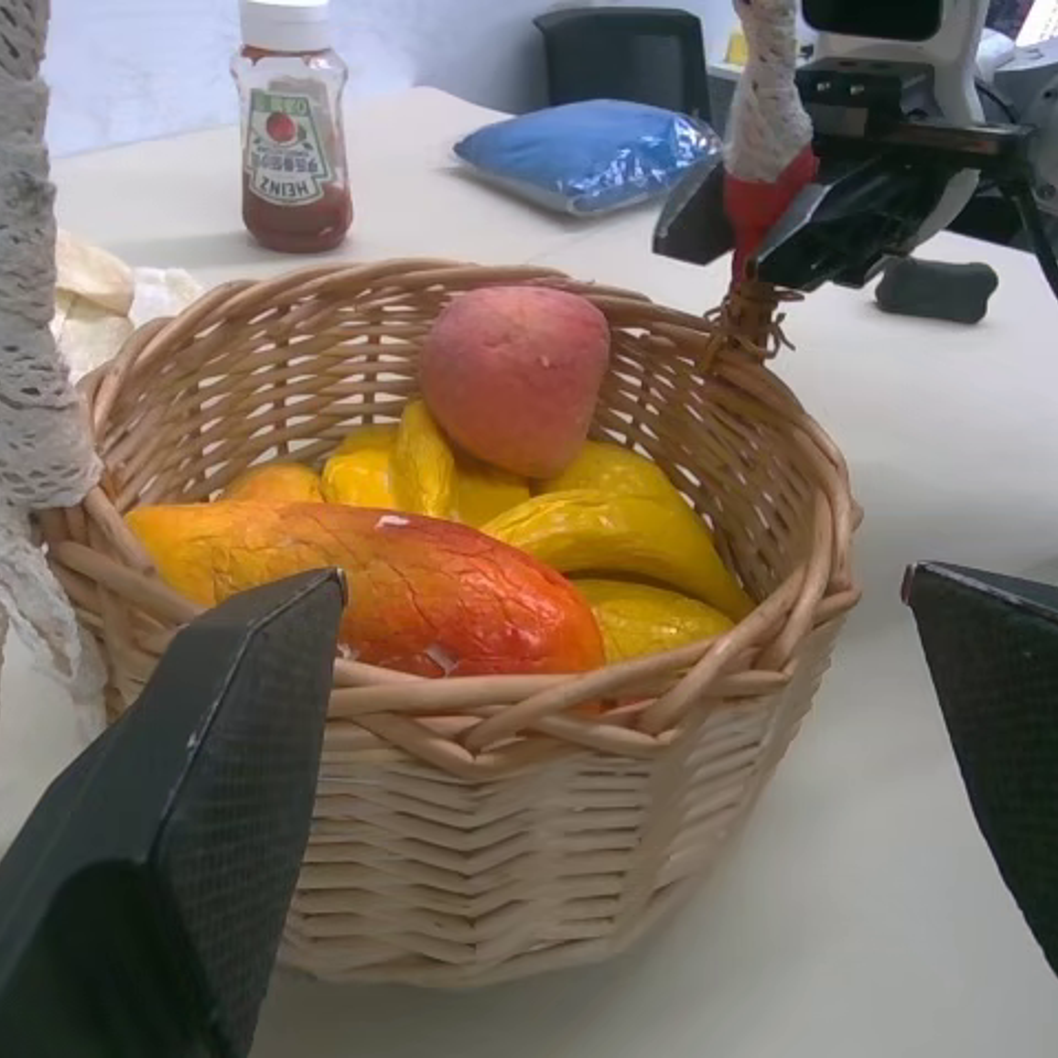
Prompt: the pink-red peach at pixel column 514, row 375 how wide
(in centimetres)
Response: 6.0 cm

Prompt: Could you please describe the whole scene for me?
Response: A woven basket holding several pieces of fruit, some of which look artificial, sits on a pale table between two dark gripper fingers. Another robotic gripper is holding the basket's handle on the right, and a Heinz ketchup bottle and a wrapped packet are behind the basket. A dark chair stands in the background.

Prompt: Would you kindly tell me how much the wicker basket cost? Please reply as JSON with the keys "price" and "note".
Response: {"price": null, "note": "The photo doesn't show what the basket cost, so I can't tell."}

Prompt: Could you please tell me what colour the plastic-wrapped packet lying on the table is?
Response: The packet is blue.

